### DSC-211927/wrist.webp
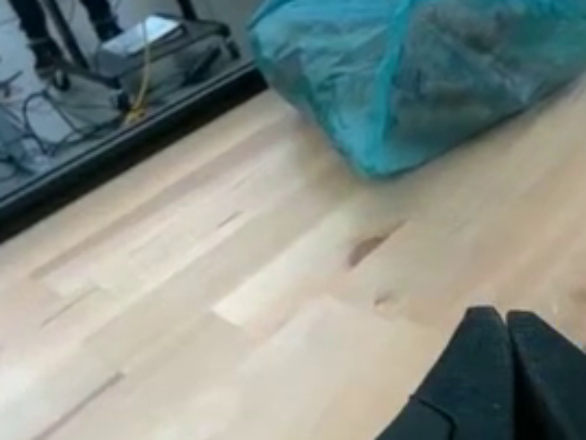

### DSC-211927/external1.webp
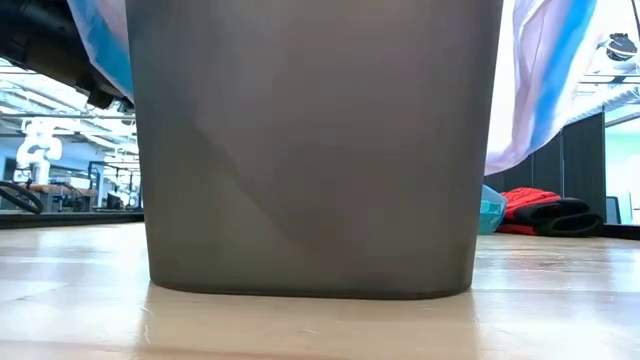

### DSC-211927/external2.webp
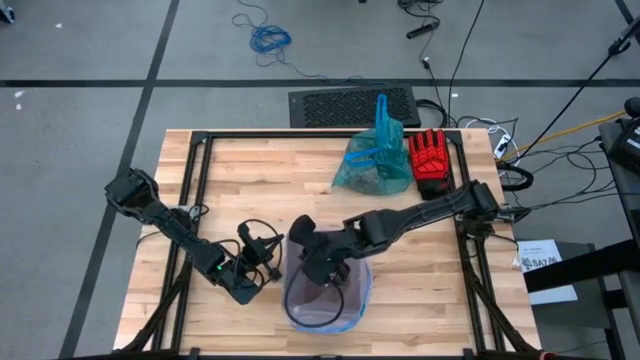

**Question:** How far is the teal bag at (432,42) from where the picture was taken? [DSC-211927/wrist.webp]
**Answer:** Around 38.7 cm.

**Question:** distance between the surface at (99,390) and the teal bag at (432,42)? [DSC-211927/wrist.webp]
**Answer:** Around 24.2 cm.

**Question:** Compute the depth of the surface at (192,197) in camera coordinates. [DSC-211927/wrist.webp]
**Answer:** Around 45.6 cm.

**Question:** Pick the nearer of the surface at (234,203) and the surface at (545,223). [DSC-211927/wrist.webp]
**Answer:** The surface at (545,223).

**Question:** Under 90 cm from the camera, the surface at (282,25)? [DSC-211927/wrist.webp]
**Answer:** Yes.

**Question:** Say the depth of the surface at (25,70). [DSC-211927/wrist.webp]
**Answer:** Around 307.3 cm.

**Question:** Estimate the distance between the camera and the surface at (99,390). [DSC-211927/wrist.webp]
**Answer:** Around 33.0 cm.

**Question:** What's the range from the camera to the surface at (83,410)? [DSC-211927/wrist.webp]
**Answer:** Around 32.3 cm.

